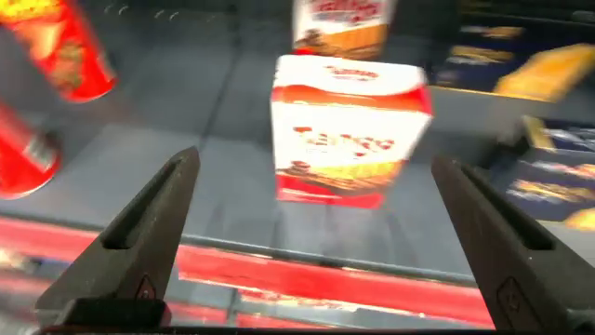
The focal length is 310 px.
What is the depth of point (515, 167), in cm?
24.8
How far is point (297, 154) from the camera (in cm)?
25.1
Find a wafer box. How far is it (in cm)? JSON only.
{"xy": [349, 130], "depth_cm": 22.3}
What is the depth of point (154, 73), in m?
0.430
